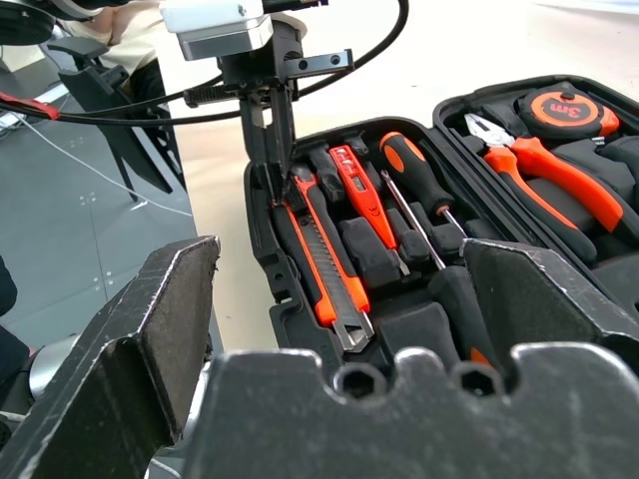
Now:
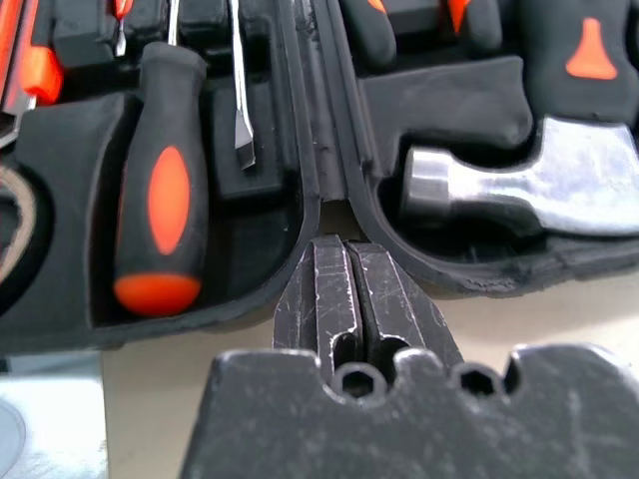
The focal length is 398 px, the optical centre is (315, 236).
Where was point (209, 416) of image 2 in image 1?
on the gripper
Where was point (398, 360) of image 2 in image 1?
on the gripper
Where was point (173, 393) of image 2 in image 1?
out of view
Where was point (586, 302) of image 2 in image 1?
out of view
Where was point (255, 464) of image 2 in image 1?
on the gripper
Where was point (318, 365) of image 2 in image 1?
on the gripper
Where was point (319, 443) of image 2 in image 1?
on the gripper
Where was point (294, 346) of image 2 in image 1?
on the gripper
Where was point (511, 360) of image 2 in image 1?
on the gripper
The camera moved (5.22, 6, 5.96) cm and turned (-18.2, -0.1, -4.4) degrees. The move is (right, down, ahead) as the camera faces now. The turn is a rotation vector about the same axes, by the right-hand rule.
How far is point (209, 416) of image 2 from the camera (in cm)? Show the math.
Match in image 1: it moves with the camera, so can't triangulate
Estimated depth ≈ 4.4 cm
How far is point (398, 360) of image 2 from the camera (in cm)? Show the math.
Match in image 1: it moves with the camera, so can't triangulate
Estimated depth ≈ 5.2 cm
